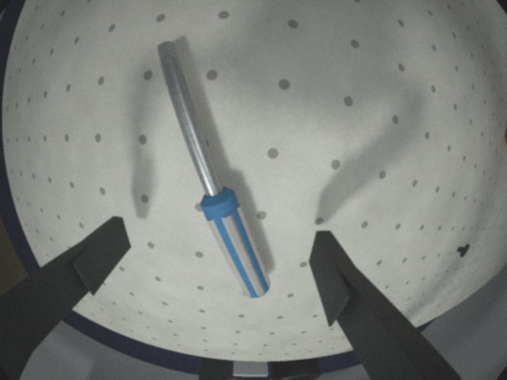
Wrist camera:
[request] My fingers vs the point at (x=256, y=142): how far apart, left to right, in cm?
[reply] It comes to 2.2 cm right.
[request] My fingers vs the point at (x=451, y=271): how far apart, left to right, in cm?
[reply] It comes to 31.5 cm right.
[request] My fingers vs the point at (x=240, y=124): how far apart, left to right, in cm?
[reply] It comes to 1.4 cm right.
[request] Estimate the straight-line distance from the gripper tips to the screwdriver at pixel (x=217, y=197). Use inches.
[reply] It measures 1.0 in.
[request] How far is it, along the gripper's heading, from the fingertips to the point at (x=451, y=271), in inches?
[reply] Roughly 1.2 in.
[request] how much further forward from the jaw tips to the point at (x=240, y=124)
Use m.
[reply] About 0.019 m, forward only.
